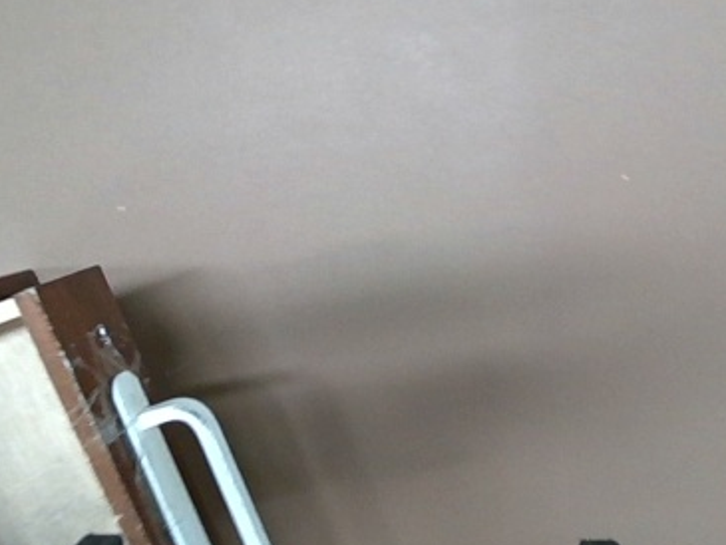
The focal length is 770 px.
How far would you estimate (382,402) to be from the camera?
0.543 m

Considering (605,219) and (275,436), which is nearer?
(605,219)

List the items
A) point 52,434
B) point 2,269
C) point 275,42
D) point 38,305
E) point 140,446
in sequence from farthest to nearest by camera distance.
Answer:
point 2,269 > point 275,42 > point 52,434 > point 140,446 > point 38,305

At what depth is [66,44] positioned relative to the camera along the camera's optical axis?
505mm

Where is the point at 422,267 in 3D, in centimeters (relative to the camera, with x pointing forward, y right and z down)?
(52.2, 4.1, -0.3)

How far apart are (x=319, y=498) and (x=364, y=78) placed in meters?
0.297

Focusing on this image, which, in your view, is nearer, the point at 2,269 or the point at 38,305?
the point at 38,305

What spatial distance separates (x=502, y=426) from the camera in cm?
54.3

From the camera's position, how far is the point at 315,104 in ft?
1.656

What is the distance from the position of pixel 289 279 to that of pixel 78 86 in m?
0.186

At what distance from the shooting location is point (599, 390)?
535 mm

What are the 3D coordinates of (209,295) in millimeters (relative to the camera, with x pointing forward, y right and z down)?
(533, -104, 16)

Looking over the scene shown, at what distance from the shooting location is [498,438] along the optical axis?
1.788ft

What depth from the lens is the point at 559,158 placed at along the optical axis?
50.4 cm

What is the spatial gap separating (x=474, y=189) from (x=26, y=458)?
0.310 metres

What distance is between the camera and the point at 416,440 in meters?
0.548

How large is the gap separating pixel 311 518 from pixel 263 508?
3.5 cm
